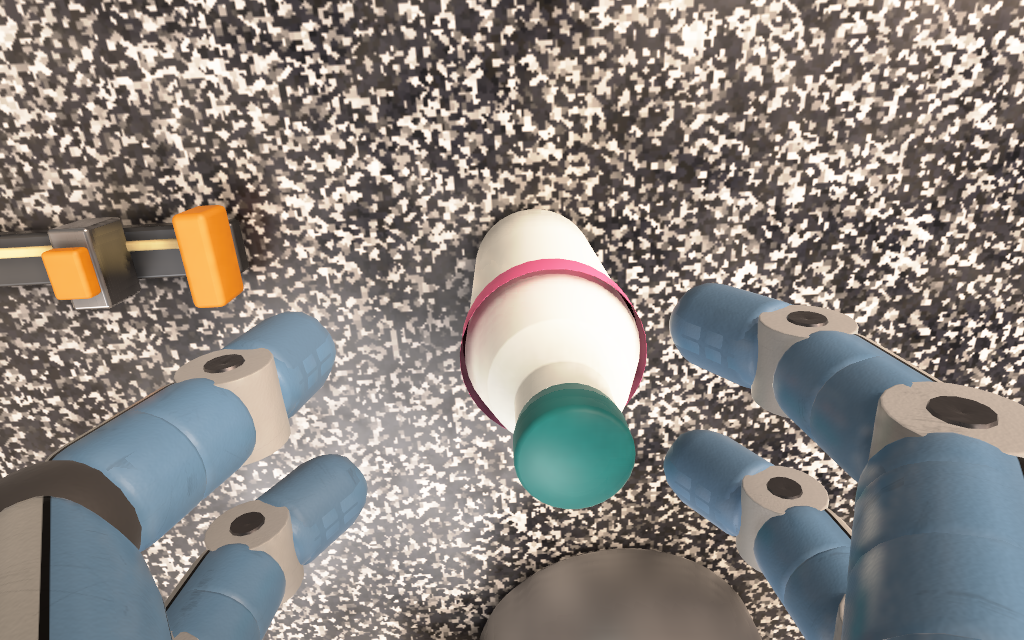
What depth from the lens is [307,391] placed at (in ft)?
0.380

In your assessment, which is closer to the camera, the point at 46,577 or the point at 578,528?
the point at 46,577

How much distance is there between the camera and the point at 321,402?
0.328 m

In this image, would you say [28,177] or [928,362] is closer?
[28,177]

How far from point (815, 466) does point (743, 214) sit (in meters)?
0.166

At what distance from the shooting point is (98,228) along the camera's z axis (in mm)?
262

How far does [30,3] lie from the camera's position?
0.833 feet

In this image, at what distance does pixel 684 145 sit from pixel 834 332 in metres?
0.206

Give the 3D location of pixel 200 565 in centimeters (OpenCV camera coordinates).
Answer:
(-5.8, 4.6, 10.9)

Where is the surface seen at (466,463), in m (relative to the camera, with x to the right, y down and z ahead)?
(-0.027, 0.085, 0.345)

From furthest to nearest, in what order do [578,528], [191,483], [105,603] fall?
[578,528] > [191,483] > [105,603]

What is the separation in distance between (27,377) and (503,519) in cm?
27.8

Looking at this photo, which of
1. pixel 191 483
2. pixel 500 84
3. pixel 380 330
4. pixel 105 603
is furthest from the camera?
pixel 380 330

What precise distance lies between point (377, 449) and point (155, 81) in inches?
8.50

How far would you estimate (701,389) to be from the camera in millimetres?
331

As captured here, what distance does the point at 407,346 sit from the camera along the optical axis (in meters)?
0.317

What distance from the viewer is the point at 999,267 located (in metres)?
0.309

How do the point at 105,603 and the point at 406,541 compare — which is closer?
the point at 105,603

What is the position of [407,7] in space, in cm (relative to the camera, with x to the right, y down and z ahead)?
(-4.6, -13.8, 25.8)

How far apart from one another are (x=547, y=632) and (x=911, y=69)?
0.340 m

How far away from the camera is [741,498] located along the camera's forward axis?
12.1cm

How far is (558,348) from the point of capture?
0.540ft

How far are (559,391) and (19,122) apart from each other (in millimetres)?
293
